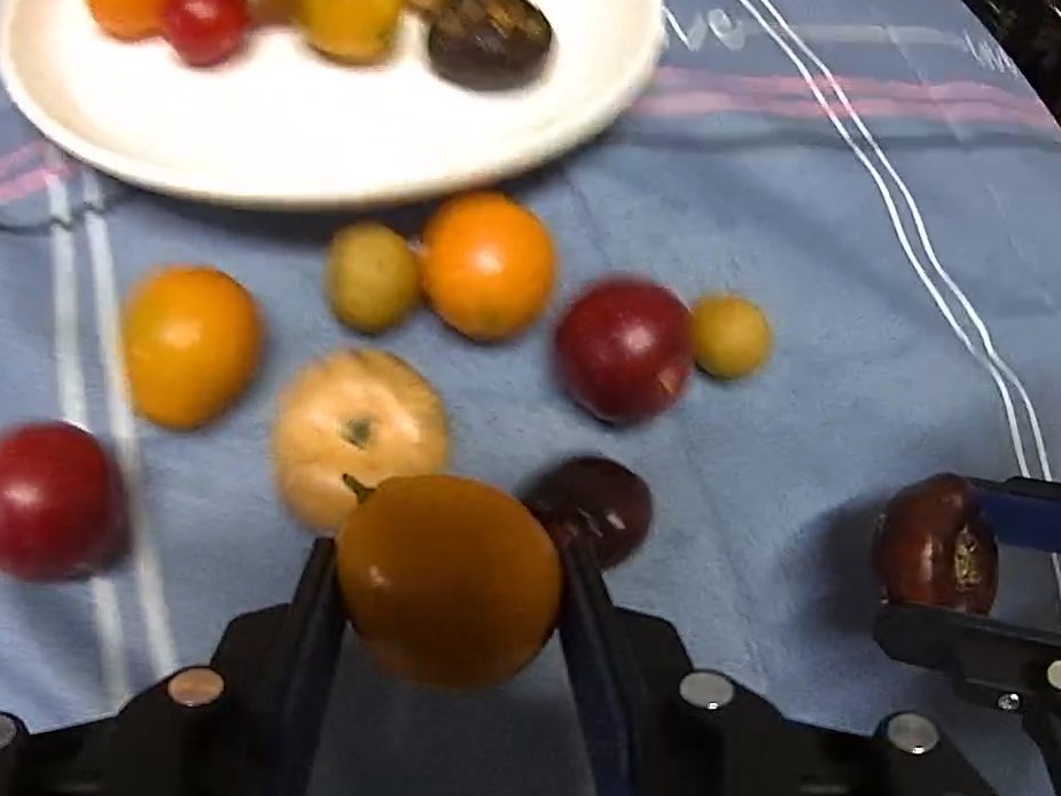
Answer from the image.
- grip width for the orange fruit: 3.5cm
- distance camera to the orange fruit: 10.0cm
- the blue cloth camera depth: 21.9cm
